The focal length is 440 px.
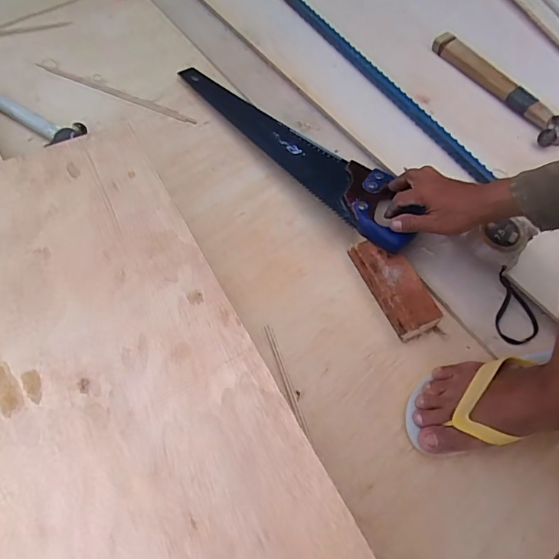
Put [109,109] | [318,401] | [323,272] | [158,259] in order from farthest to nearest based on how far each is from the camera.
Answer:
[109,109] > [323,272] > [318,401] > [158,259]

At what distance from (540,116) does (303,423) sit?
2.220 ft

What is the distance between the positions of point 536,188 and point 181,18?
0.72 meters

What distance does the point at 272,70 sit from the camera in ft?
2.63

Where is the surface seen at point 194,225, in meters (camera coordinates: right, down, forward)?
(-0.131, -0.083, 0.671)

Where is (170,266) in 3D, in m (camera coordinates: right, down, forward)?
(-0.124, -0.015, 0.497)

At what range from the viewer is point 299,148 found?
0.73 metres

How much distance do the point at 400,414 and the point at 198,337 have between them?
0.915 feet

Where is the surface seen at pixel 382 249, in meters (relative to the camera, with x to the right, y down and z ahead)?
(0.149, -0.044, 0.636)

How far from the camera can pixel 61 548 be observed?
36.9 centimetres

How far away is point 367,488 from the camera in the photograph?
20.37 inches

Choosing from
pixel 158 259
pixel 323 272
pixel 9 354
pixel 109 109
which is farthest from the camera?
pixel 109 109

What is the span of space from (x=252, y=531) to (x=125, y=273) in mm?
290

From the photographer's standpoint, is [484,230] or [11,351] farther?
[484,230]

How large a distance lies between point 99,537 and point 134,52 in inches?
31.18

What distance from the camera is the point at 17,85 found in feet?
2.47

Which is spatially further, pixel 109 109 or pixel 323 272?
pixel 109 109

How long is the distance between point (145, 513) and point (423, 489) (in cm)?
32.3

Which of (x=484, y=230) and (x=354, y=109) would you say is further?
(x=354, y=109)

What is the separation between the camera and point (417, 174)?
0.62 m

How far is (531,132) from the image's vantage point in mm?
766

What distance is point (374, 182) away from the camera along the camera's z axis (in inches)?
27.04

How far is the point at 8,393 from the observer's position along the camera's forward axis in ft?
1.37
